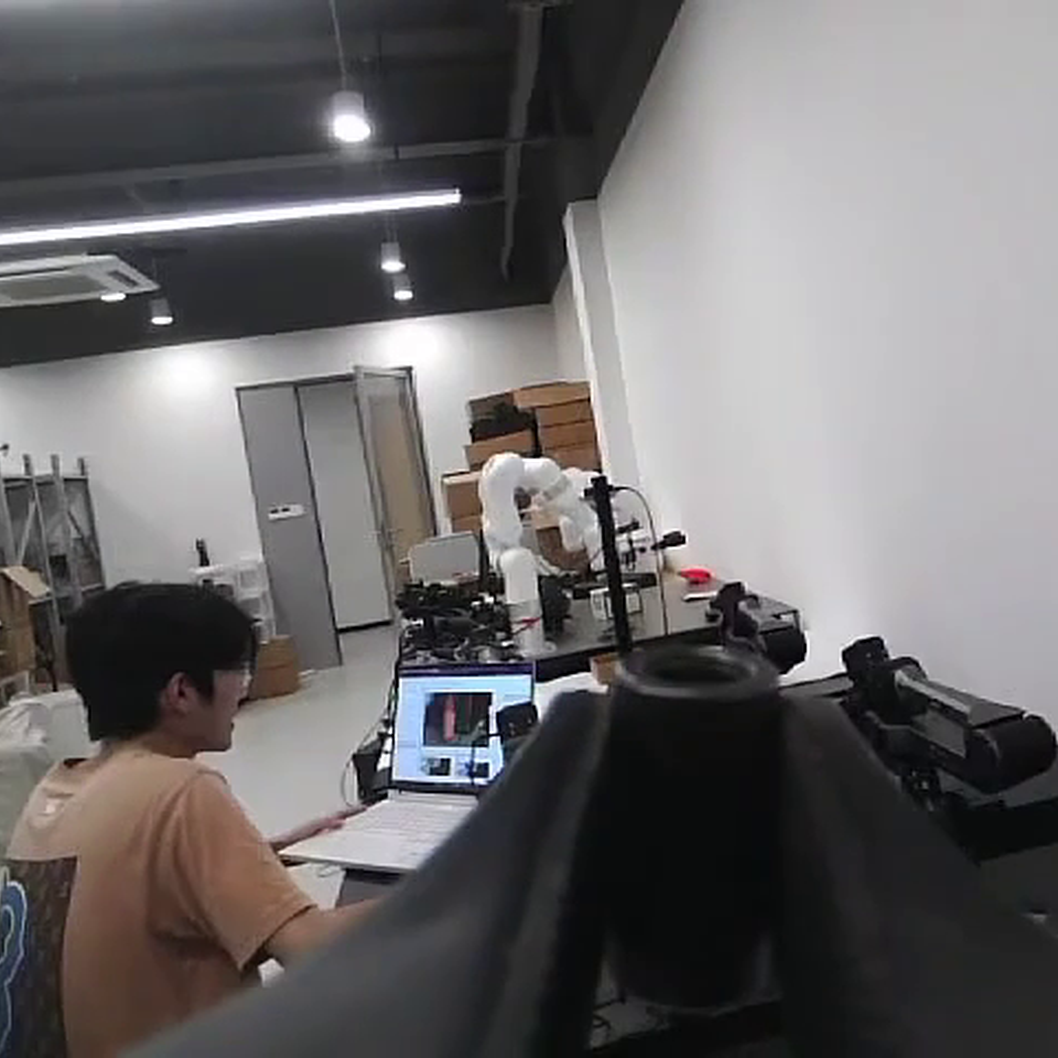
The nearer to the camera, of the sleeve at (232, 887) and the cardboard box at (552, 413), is the sleeve.
